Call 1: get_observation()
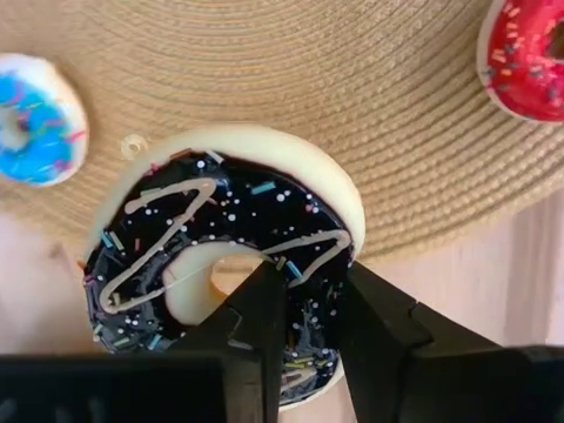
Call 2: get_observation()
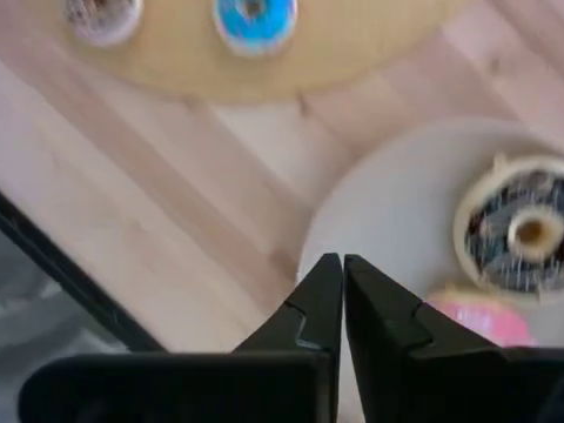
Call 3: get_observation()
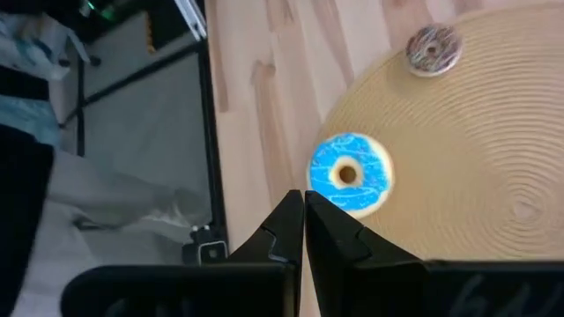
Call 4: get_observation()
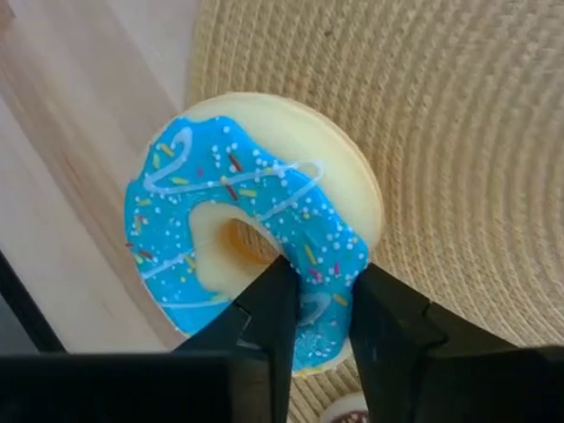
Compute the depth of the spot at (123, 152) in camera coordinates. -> 6.6 inches
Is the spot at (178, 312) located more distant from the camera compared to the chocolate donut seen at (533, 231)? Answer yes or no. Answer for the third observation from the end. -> Yes
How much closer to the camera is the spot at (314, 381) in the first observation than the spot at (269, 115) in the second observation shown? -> 5.4 inches
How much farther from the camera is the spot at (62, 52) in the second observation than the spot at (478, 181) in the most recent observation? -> 5.1 inches
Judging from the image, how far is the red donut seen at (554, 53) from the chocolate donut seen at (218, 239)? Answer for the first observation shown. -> 4.7 inches
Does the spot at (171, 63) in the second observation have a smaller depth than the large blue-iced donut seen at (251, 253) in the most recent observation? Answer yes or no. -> No
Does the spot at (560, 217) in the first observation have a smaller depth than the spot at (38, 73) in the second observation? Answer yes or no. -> Yes
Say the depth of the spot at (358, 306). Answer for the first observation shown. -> 3.2 inches
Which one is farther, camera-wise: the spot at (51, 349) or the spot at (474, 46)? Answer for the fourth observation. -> The spot at (51, 349)
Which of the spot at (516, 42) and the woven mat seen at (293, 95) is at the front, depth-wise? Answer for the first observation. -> The spot at (516, 42)
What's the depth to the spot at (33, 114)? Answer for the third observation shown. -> 73.4 inches
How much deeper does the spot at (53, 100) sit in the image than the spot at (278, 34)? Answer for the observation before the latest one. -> 66.2 inches
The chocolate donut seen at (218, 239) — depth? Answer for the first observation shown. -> 3.6 inches
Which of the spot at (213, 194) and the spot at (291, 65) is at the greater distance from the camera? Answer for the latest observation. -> The spot at (291, 65)
